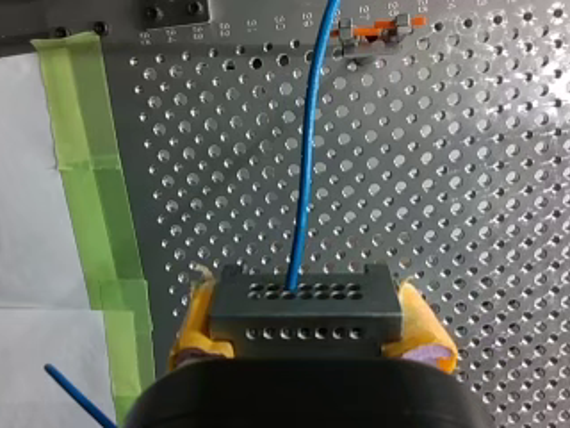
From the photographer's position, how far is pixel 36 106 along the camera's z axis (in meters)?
0.422

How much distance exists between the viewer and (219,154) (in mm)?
414

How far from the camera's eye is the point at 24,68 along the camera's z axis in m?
0.416

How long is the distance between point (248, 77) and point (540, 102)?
0.210 metres

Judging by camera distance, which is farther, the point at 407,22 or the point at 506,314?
the point at 506,314

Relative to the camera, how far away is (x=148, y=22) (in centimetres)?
39.4

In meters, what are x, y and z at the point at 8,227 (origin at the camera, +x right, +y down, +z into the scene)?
(-0.228, 0.011, 0.448)

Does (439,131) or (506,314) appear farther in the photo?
(506,314)

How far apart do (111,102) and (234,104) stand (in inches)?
3.73

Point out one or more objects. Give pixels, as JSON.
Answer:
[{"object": "connector", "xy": [305, 314]}, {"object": "blue cable", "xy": [309, 161]}]

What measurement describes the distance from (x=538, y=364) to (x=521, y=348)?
2.0 cm

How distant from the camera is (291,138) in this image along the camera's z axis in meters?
0.406

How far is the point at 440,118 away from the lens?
393 mm

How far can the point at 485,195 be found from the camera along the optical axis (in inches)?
15.69

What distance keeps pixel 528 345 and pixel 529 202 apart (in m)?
0.116

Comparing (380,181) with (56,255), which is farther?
(56,255)

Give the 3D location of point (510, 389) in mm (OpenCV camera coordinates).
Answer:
(184, 143, 431)

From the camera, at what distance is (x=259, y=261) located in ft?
1.410
